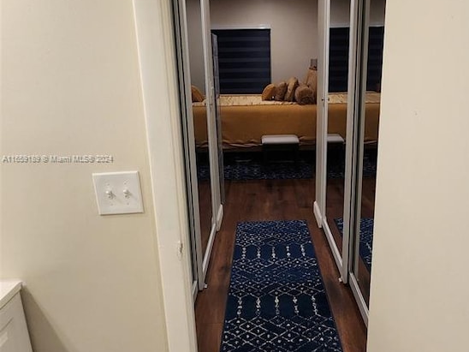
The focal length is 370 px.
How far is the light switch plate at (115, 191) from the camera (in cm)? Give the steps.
Opposite edges: (94, 193), (141, 193)
Physical span ≈ 14.0 cm
Span in the image = 141 - 94 = 47 px
Depth = focal length × physical span / span in the image = 370 × 14.0 / 47 = 110.2 cm
